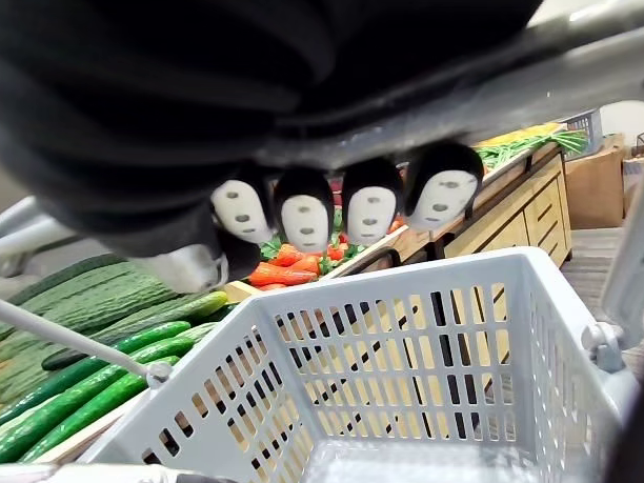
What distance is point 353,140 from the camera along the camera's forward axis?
73 mm

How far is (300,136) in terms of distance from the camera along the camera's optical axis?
7.4 centimetres

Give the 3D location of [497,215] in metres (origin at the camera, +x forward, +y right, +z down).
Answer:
(1.003, 0.539, -0.080)

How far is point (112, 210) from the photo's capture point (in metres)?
0.061

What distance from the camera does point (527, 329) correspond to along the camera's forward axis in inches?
9.53

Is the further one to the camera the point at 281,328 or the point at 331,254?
the point at 331,254

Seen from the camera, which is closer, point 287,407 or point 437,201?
point 437,201

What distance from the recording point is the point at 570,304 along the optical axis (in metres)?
0.160

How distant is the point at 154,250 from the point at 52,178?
0.028 metres

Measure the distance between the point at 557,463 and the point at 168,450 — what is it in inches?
9.95

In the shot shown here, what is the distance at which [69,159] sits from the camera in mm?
51

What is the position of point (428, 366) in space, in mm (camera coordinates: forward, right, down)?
(308, 103, 122)

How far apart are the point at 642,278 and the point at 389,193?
75 millimetres

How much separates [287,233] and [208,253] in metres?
0.023

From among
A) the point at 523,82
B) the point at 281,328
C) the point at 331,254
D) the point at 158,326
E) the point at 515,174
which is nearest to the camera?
the point at 523,82

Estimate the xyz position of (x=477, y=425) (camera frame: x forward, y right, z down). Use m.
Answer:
(0.303, 0.148, 0.177)

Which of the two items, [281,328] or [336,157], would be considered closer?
[336,157]

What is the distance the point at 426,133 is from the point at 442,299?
222 millimetres

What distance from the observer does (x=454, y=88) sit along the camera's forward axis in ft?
0.211

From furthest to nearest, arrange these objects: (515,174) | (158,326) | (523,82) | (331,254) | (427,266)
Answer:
1. (515,174)
2. (331,254)
3. (158,326)
4. (427,266)
5. (523,82)

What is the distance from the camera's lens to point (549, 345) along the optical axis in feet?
0.605

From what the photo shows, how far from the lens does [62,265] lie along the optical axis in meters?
0.097

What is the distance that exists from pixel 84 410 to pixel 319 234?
1.627 feet
